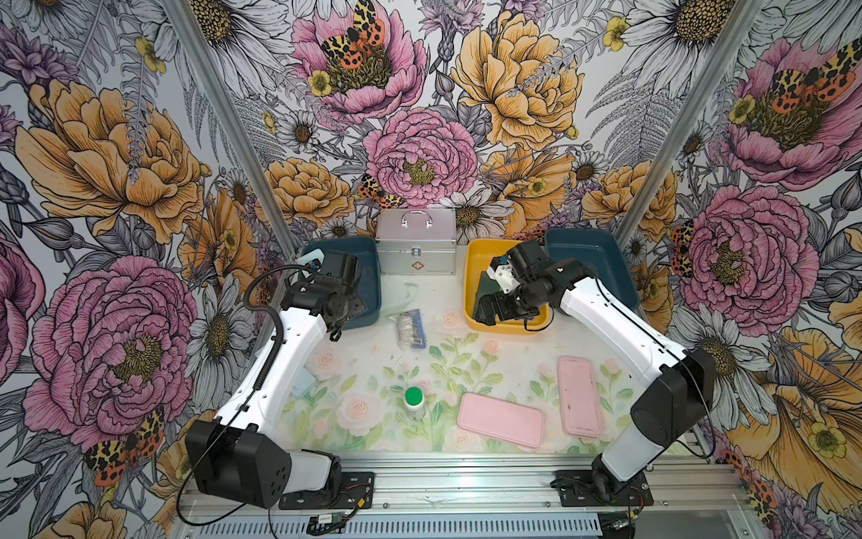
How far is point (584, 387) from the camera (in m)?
0.88
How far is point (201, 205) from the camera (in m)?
0.81
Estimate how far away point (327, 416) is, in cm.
86.3
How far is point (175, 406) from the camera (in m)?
0.73
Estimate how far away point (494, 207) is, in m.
1.15
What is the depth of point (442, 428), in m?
0.84
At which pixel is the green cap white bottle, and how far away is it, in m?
(414, 399), 0.791 m
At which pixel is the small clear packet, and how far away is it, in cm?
(410, 333), 98.4 cm
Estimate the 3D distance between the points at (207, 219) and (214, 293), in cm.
18.3
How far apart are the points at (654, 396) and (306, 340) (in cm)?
48.7
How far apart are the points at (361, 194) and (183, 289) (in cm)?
55.5
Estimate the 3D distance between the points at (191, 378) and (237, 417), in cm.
48.7
